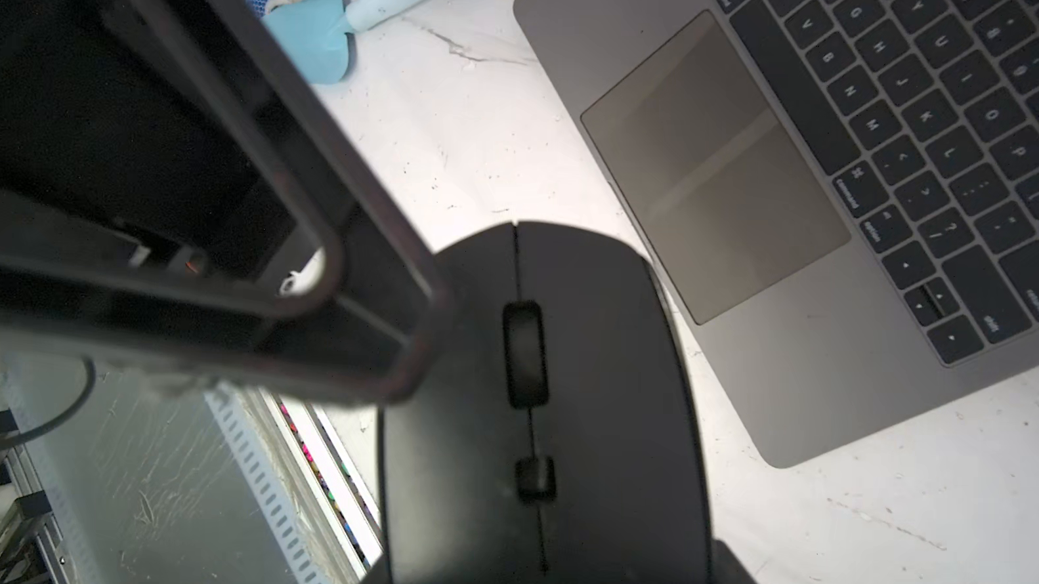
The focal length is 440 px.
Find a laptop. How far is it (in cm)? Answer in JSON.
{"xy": [883, 121], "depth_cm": 21.1}
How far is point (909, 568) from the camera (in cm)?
22.9
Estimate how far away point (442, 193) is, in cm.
31.9
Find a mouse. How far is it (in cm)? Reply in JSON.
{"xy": [542, 481], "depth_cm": 7.3}
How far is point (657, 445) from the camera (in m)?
0.074
